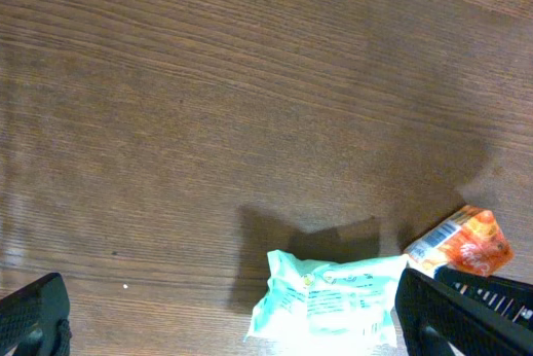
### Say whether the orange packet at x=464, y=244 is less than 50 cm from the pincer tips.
Yep.

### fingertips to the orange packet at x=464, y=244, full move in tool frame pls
Right 19.6 cm; down 10.6 cm; forward 15.4 cm.

